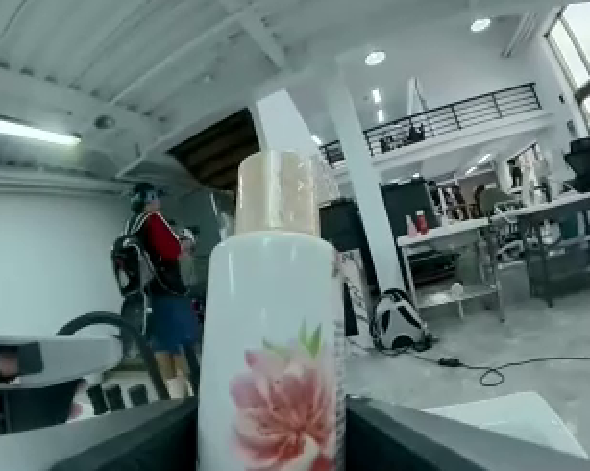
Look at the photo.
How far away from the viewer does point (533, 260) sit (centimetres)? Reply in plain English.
The range from the camera to point (533, 260) is 216.3 cm.
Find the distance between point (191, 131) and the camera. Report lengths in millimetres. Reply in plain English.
The distance between the lens and point (191, 131) is 3166 mm.
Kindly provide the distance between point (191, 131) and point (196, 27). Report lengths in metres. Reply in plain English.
Point (196, 27) lies at a distance from point (191, 131) of about 1.327 m.
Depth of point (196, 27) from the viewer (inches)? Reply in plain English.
Along the camera's viewing axis, point (196, 27) is 79.0 in out.
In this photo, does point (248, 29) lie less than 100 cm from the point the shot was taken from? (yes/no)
No
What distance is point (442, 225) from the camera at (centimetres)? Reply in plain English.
From where the picture was taken, point (442, 225) is about 242.1 cm away.
